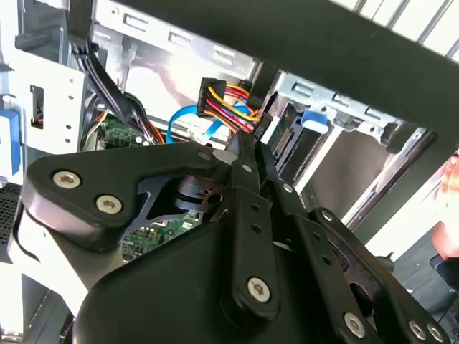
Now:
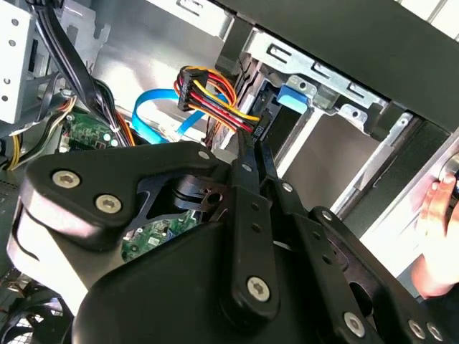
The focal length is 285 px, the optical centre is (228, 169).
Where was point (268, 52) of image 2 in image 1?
[293, 89]
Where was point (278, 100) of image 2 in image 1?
[302, 124]
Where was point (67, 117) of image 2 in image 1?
[101, 124]
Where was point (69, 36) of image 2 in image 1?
[101, 59]
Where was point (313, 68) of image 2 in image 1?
[333, 99]
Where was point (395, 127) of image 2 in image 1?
[409, 140]
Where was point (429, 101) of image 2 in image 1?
[440, 119]
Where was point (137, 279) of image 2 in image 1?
on the gripper
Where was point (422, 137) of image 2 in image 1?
[434, 149]
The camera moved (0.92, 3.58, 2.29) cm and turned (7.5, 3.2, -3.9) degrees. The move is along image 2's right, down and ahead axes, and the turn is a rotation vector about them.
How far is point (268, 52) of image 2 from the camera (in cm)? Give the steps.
Match in image 1: (293, 89)
Lens distortion: small
With the camera's turn undone = (293, 89) rotated by (-7.5, -3.2, 3.9) degrees = (279, 133)
Parallax in y = 133 - 52 = 81 px
Pixels from centre = 133 - 169 = -36 px
Depth = (focal length * move down - pixels from centre * move ahead) / parallax = (285 * 3.58 - (-36) * 2.29) / 81 = (1020.3 - (-82.44)) / 81 = 1102.74 / 81 = 13.6 cm
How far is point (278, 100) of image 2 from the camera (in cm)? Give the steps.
Match in image 1: (302, 124)
Lens distortion: small
With the camera's turn undone = (302, 124) rotated by (-7.5, -3.2, 3.9) degrees = (286, 166)
Parallax in y = 166 - 100 = 66 px
Pixels from centre = 166 - 169 = -3 px
Depth = (focal length * move down - pixels from centre * move ahead) / parallax = (285 * 3.58 - (-3) * 2.29) / 66 = (1020.3 - (-6.87)) / 66 = 1027.17 / 66 = 15.6 cm
